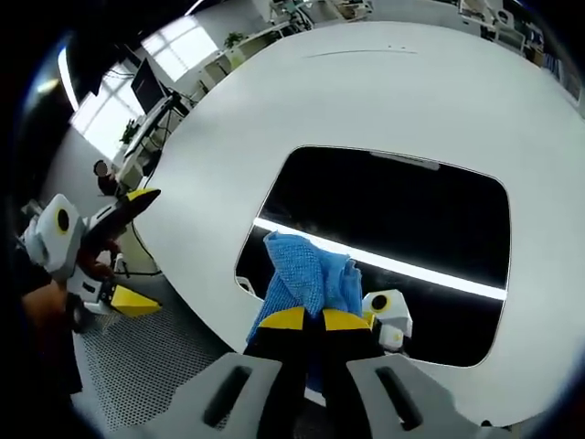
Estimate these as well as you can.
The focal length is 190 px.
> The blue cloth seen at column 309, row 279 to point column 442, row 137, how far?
It's about 7.7 inches.
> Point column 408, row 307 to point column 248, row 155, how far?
It's about 10.0 inches.
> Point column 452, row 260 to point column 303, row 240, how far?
It's about 4.3 inches.
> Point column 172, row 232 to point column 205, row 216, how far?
It's about 3.3 inches.
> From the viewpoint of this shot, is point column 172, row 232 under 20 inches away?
Yes
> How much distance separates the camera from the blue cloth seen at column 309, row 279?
4.2 inches, roughly.
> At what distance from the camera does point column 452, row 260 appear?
The camera is 4.2 inches from point column 452, row 260.
